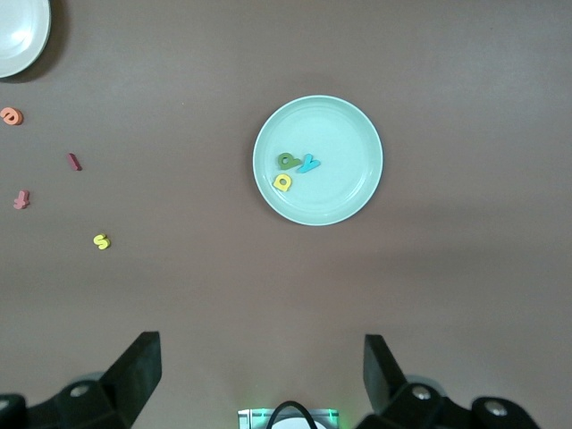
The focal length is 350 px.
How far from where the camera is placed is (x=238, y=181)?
1.851ft

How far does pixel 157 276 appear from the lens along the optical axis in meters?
0.61

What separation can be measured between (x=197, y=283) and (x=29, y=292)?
307 millimetres

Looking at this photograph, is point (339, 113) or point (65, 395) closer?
point (65, 395)

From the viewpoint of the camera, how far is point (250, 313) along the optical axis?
2.049 feet

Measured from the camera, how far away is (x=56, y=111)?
0.54m

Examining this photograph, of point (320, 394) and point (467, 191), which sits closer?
point (467, 191)

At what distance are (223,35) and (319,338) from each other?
20.98 inches

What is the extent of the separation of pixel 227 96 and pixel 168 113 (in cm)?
9.6

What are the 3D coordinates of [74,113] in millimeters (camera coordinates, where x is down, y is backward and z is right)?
(-160, -537, -335)

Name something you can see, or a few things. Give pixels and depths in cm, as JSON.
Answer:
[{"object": "green plate", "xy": [344, 170], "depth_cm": 55.4}]

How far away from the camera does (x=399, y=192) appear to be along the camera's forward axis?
0.57m

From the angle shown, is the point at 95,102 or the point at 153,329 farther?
the point at 153,329

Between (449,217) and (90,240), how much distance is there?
611mm

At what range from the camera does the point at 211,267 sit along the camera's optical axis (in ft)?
1.98

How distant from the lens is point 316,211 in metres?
0.56

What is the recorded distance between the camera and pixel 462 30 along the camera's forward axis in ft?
1.67

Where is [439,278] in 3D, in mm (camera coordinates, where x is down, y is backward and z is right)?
(110, -606, 266)
